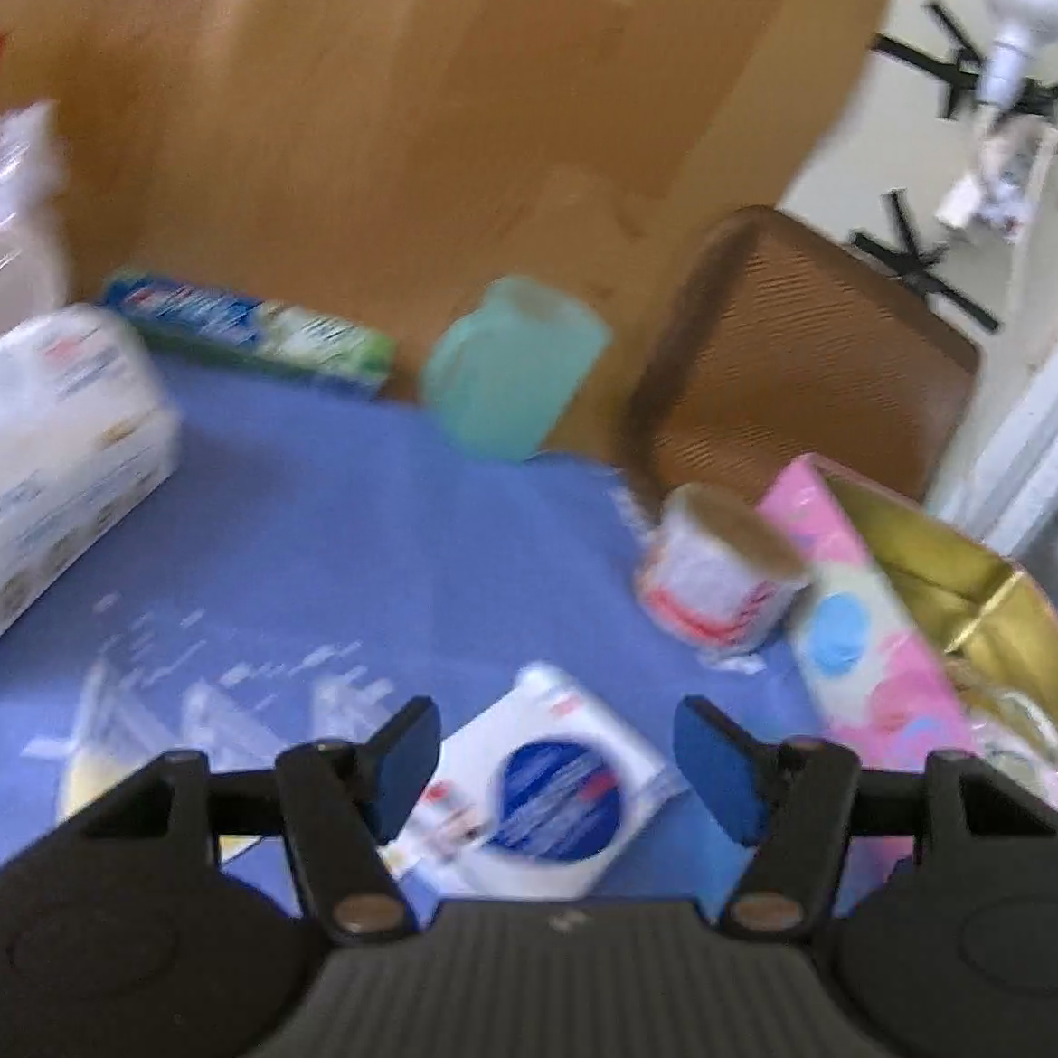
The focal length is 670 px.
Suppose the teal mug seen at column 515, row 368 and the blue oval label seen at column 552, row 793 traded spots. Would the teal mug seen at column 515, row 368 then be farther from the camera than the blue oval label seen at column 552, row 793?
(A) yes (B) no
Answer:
B
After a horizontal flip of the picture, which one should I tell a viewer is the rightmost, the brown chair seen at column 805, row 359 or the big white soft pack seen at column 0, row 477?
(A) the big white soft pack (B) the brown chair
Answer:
A
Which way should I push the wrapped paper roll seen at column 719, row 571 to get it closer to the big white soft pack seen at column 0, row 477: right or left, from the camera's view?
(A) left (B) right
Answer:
A
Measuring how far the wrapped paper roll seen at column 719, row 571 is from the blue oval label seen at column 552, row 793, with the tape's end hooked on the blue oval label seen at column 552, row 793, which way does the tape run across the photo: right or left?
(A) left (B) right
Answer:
B
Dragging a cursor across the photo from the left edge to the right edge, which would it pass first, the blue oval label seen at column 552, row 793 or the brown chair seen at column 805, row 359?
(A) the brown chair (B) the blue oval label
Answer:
B
